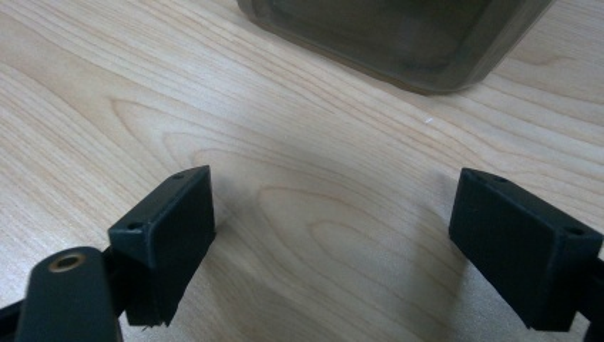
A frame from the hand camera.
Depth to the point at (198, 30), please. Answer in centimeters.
14.8cm
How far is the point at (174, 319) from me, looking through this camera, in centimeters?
9.0cm
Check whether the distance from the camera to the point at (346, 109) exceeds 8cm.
yes
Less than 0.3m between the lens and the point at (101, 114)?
yes
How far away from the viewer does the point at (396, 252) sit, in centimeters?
9.8cm
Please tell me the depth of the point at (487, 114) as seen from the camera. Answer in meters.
0.124m
